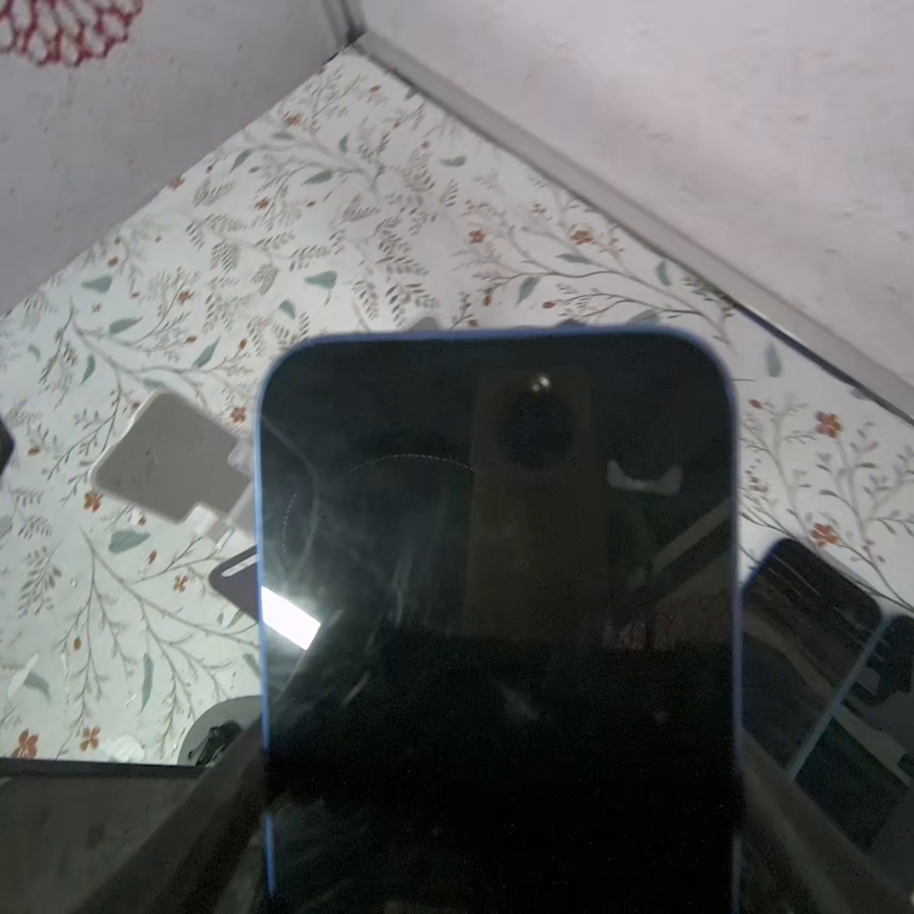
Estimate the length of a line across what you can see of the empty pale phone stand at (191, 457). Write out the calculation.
Real size: about 6.5 cm
Edge pixels: (165, 517), (210, 416)
Size in the image = sqrt((210 - 165)^2 + (517 - 416)^2) = 111 px
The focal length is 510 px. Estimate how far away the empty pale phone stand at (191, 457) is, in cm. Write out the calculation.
Depth = focal length * real size / size in the image = 510 * 6.5 / 111 = 29.9 cm
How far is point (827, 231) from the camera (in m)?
0.37
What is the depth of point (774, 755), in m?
0.29
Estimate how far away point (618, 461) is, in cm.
7.4
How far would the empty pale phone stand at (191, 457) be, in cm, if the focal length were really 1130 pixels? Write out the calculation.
Depth = focal length * real size / size in the image = 1130 * 6.5 / 111 = 66.2 cm
